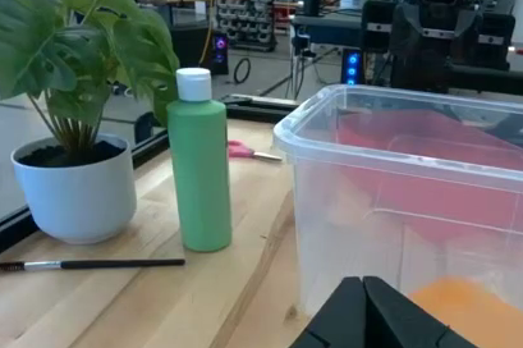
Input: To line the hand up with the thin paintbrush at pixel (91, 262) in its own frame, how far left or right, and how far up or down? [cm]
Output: 22.1 to the left, then 10.7 down
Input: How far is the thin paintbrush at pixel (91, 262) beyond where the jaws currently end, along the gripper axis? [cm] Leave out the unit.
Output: 23.7
